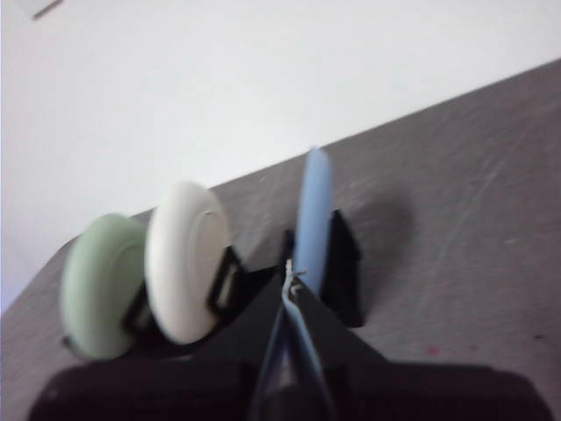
Input: Length of the green plate? (in cm)
Output: ~18.1 cm.
